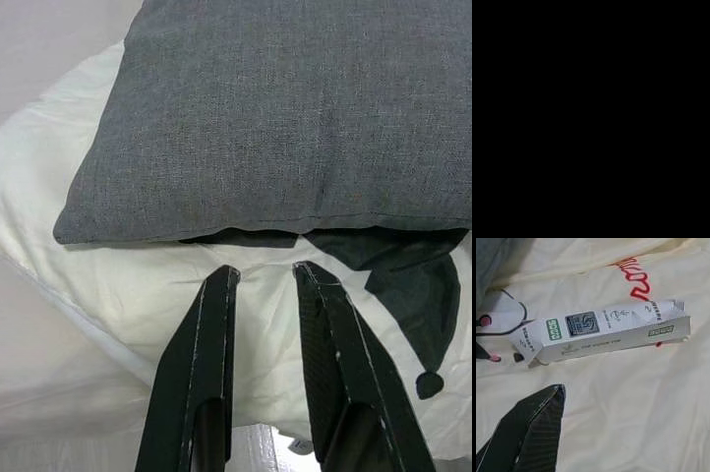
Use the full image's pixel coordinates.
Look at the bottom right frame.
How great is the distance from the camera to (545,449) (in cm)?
9.9

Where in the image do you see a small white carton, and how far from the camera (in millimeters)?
(603,331), 332 millimeters

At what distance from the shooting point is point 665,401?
1.115 feet

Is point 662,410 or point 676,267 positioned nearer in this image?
point 662,410

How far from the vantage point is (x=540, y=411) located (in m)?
0.097

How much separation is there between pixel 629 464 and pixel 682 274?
0.699 ft

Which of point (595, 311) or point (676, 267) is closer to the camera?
point (595, 311)

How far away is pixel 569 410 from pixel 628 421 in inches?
1.89

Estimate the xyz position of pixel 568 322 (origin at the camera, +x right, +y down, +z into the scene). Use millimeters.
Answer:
(-19, -27, 340)

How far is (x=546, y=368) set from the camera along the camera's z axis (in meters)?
0.348

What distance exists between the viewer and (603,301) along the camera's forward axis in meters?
0.391

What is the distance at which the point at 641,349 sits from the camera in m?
0.365

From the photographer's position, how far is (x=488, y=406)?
0.329m

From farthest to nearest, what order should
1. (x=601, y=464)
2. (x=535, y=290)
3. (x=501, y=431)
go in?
(x=535, y=290), (x=601, y=464), (x=501, y=431)

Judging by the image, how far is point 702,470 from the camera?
319 millimetres

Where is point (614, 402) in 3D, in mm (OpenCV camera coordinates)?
(18, 39, 338)

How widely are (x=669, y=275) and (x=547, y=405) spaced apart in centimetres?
34.8

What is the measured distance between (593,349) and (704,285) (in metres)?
0.153
